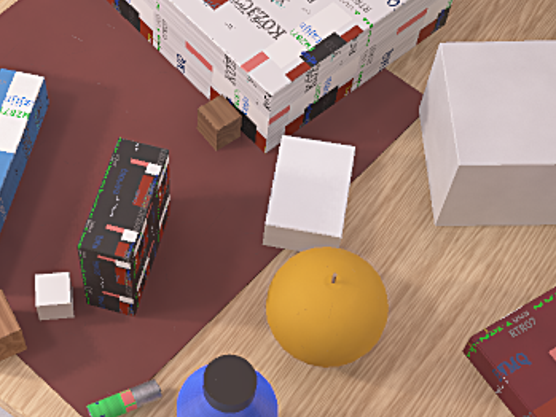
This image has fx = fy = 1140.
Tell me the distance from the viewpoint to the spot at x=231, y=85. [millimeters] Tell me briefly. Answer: Depth: 860 mm.
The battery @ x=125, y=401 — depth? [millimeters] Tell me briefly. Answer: Close to 762 mm.
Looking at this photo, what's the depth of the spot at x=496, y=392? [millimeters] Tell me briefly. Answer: 802 mm from the camera.
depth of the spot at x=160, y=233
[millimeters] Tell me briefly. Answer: 829 mm from the camera.
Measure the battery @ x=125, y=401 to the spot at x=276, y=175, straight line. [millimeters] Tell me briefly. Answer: Roughly 200 mm.
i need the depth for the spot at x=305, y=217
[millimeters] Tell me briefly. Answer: Roughly 824 mm from the viewpoint.
